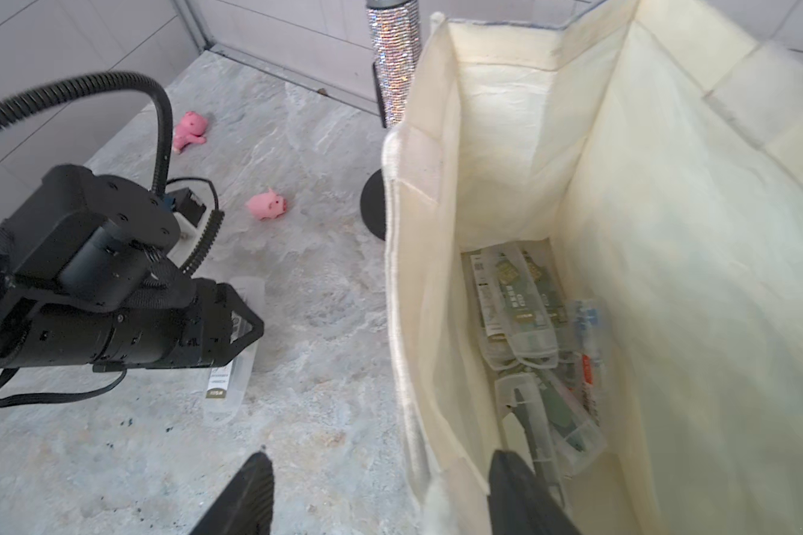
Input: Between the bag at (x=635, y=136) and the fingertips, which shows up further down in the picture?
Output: the fingertips
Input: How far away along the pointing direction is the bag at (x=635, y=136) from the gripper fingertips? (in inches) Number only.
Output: 8.7
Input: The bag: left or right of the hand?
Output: right
